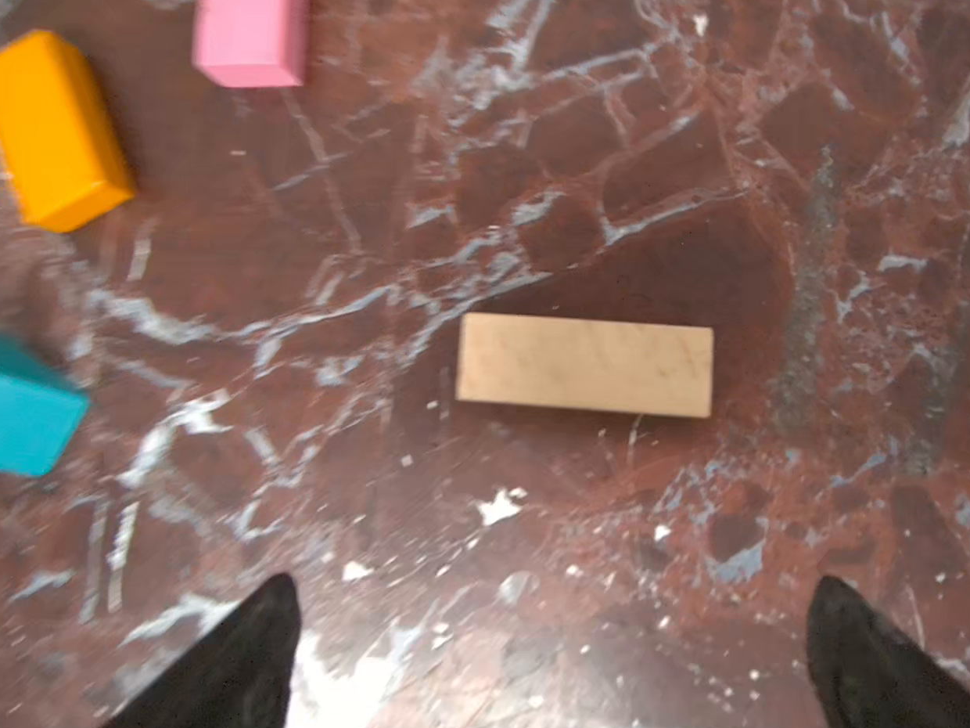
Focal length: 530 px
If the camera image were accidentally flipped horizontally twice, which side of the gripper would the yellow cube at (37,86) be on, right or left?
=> left
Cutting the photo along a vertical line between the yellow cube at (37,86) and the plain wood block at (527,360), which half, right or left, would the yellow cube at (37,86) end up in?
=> left
